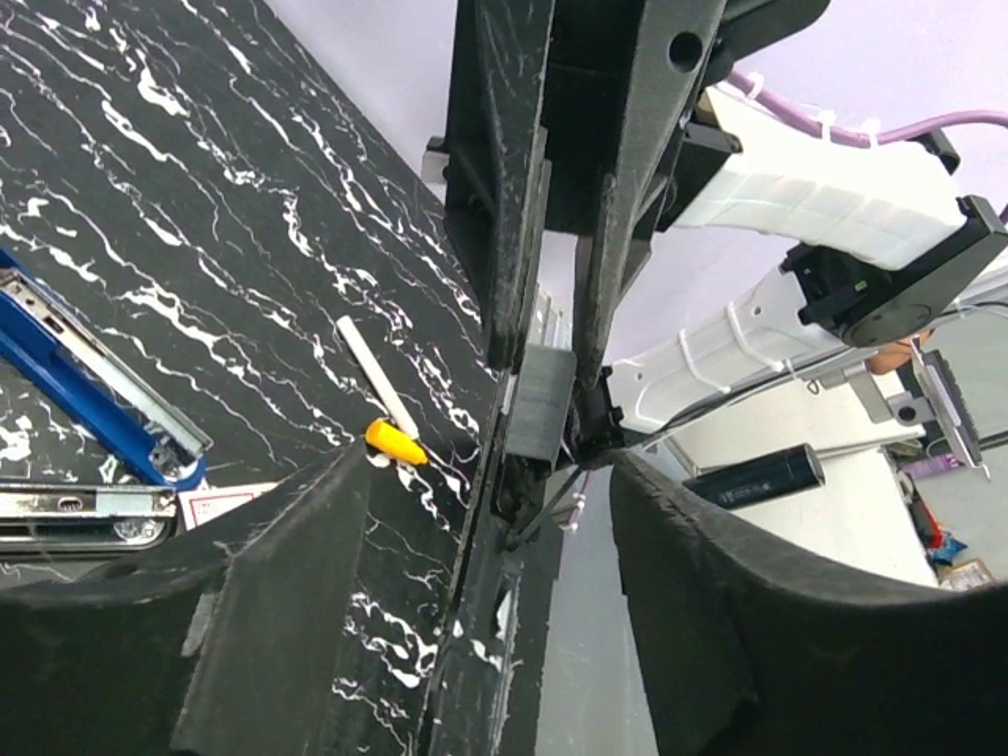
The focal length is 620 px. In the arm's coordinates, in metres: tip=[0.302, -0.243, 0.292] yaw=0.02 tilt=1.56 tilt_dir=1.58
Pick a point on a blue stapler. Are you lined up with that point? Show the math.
Blue stapler: pixel (43, 339)
Where the gripper would land if lowered vertically: (484, 460)
Gap right in the image ≈ -0.069 m
Gap up in the image ≈ 0.138 m
Image right, in the arm's axes = (cos(yaw), sin(yaw)) = (cos(0.02), sin(0.02)) = (1.000, 0.020)
Image up, in the arm's axes = (-sin(yaw), cos(yaw)) = (-0.020, 1.000)
Move = gap right × image right + gap up × image up = -0.069 × (1.000, 0.020) + 0.138 × (-0.020, 1.000) = (-0.072, 0.137) m
Goal = tip + move = (0.302, -0.243) + (-0.072, 0.137) = (0.230, -0.106) m
Distance to move = √((-0.072)² + 0.137²) = 0.155 m
Lined up (within 0.02 m)? 0.155 ≥ 0.02, so no
